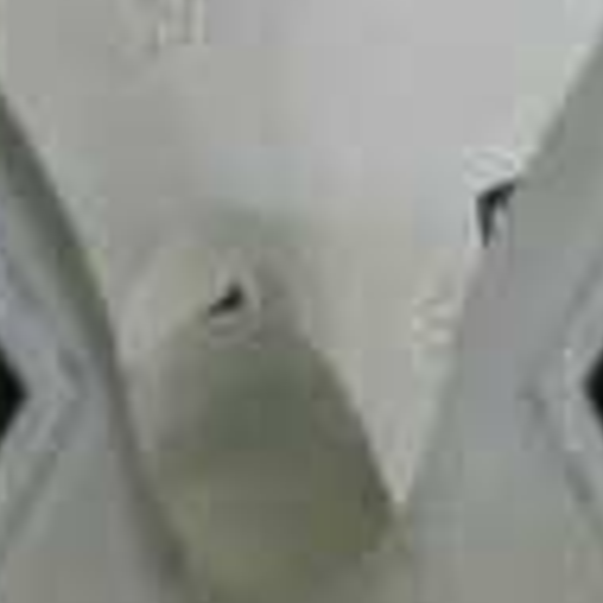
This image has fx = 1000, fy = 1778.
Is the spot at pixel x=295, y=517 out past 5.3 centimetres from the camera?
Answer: yes
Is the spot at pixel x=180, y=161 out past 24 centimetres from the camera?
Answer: no
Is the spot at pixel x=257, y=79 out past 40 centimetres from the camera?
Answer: no
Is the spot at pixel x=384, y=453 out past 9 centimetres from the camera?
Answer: yes
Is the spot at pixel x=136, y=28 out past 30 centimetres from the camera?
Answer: no
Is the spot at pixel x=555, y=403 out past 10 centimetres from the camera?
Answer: no
